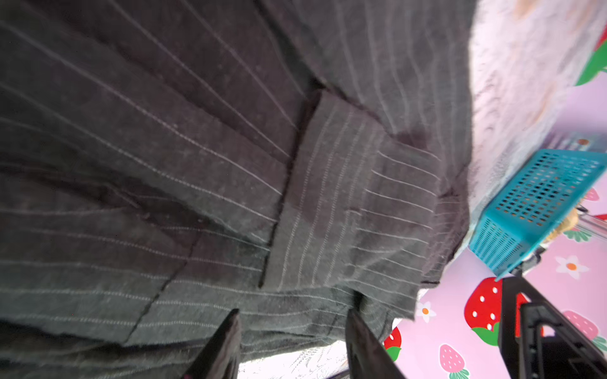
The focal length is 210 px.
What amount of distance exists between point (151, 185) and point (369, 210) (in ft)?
0.357

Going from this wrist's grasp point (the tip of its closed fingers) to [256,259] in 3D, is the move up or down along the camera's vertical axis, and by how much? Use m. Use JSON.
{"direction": "up", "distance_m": 0.021}

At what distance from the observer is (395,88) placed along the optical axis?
0.113 metres

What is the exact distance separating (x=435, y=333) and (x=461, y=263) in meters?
0.224

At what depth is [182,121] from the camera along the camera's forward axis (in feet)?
0.206

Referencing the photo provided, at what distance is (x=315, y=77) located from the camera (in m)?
0.085

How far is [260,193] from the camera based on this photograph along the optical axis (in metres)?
0.088

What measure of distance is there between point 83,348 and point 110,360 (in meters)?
0.012

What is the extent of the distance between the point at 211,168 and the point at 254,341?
0.132 m

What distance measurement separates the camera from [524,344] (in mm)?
162

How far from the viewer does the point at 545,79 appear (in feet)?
0.855

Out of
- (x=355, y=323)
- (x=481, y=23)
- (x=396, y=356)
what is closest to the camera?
(x=355, y=323)

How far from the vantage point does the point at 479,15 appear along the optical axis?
0.416 ft

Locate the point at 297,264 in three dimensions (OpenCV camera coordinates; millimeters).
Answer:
(1, 33, 113)

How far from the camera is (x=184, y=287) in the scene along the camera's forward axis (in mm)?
88

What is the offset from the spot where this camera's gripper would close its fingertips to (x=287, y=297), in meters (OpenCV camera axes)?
(-0.005, 0.012, 0.049)

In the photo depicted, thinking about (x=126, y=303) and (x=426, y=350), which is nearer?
(x=126, y=303)

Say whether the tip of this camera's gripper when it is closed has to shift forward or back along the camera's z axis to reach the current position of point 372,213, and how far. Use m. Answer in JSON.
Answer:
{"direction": "forward", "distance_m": 0.034}

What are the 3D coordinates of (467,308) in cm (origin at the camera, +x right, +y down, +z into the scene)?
(52.5, 31.5, 64.5)

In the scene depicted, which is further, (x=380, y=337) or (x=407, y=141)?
(x=380, y=337)

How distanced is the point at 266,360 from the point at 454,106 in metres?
0.270

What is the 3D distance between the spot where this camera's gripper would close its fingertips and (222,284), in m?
0.036

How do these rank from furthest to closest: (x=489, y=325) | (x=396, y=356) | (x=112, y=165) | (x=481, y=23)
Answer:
(x=396, y=356) → (x=489, y=325) → (x=481, y=23) → (x=112, y=165)

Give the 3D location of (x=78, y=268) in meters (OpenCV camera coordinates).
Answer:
(-0.065, 0.020, 0.063)

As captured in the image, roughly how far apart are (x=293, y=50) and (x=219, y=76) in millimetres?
28

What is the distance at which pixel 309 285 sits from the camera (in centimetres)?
12.1

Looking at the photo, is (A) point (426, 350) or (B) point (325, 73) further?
(A) point (426, 350)
